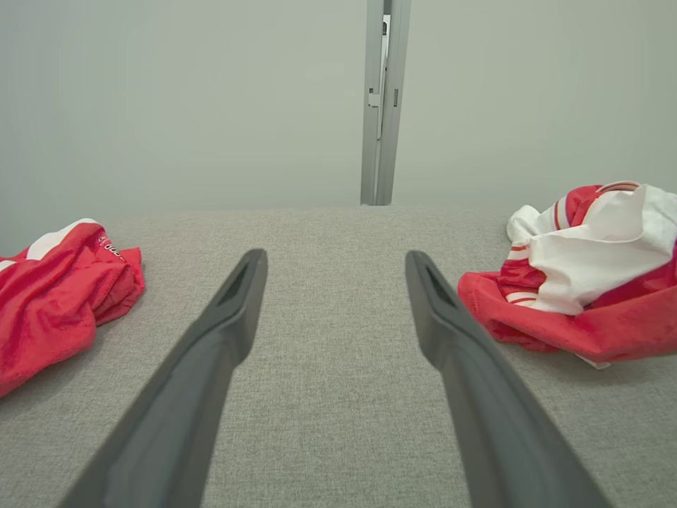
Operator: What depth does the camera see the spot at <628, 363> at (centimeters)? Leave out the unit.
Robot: 26.2
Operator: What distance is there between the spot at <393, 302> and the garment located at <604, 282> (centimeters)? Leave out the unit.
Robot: 15.5
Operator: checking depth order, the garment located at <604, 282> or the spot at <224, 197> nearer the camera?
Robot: garment located at <604, 282>
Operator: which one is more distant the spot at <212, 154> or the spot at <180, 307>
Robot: spot at <212, 154>
